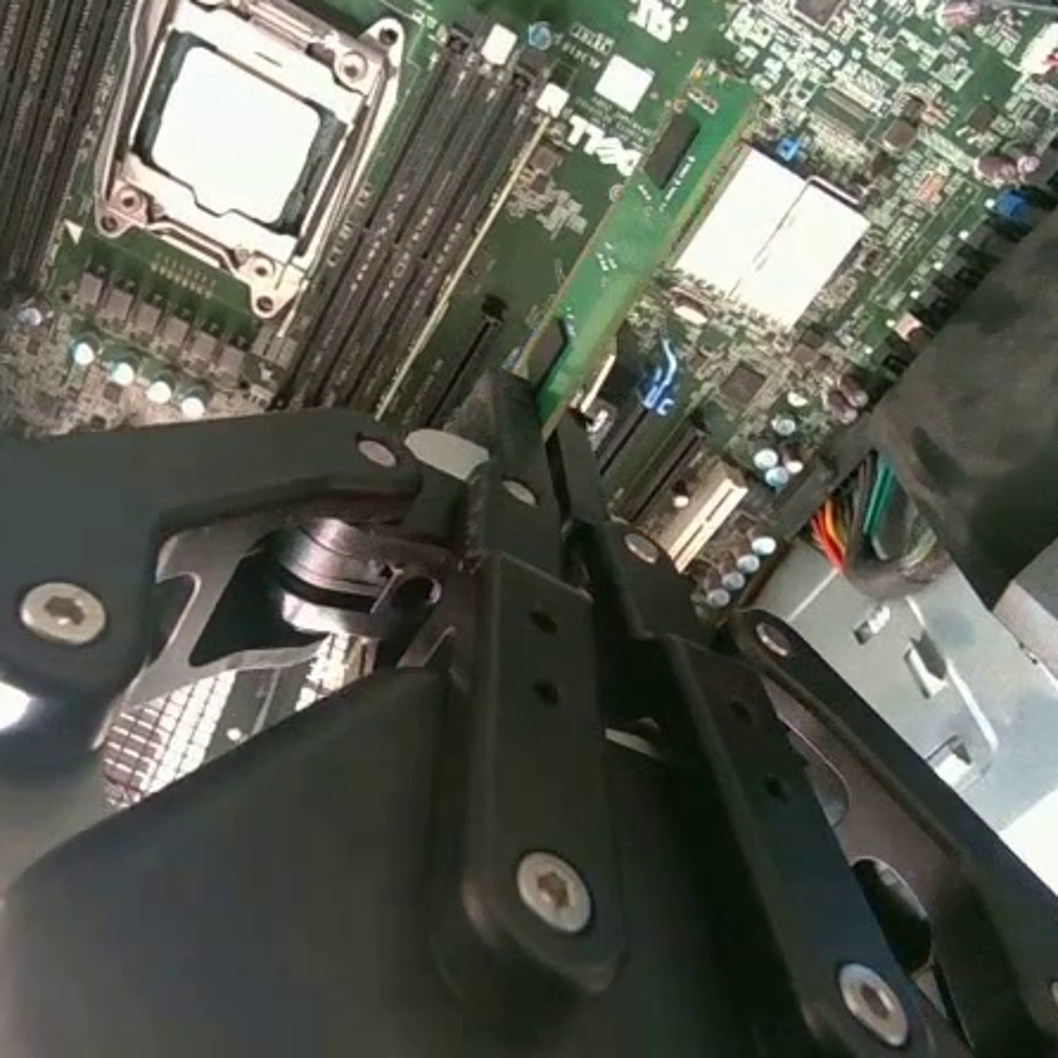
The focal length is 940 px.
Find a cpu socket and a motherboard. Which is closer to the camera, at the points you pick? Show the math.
Cpu socket: pixel (255, 110), depth ≈ 27.8 cm
Motherboard: pixel (670, 169), depth ≈ 15.8 cm
Compare the depths: 15.8 < 27.8
Closer: motherboard
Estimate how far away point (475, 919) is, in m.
0.062
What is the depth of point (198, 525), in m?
0.093
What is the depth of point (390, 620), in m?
0.118
